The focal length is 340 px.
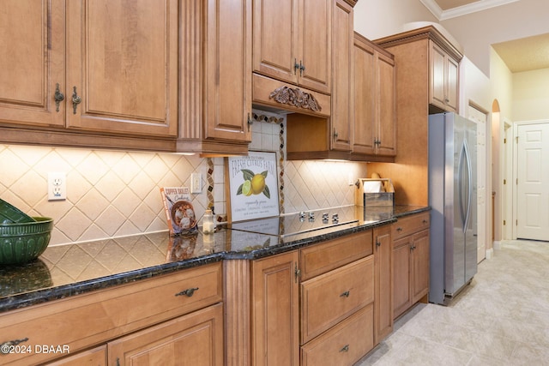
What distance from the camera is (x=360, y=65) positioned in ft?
9.50

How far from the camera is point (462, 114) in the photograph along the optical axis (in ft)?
13.4

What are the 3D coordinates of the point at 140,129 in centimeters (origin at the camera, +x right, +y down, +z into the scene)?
(-57, -23, 148)

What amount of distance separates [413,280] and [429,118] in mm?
1529

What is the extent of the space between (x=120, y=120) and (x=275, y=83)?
3.14 ft

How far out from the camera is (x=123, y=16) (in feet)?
4.64

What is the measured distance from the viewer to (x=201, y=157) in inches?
81.7

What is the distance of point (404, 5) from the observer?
14.5ft

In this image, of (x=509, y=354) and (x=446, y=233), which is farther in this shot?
(x=446, y=233)

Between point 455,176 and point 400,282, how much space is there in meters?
1.17

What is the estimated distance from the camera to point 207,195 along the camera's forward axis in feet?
7.01

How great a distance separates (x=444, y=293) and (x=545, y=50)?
15.1 ft

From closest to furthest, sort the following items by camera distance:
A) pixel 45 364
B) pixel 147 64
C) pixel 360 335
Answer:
1. pixel 45 364
2. pixel 147 64
3. pixel 360 335

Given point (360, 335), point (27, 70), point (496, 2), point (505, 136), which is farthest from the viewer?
point (505, 136)

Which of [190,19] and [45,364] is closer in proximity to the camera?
[45,364]

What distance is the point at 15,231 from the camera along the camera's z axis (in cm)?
112

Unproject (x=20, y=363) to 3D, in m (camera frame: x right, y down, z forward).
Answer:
(-0.67, 0.48, 0.91)

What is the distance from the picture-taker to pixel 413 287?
9.84 feet

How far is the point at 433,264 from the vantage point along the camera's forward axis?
10.9 feet

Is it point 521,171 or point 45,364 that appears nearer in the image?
point 45,364

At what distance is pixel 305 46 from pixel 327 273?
1.43m

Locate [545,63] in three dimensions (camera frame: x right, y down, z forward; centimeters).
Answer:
(466, -206, 591)

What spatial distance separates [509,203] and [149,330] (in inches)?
282
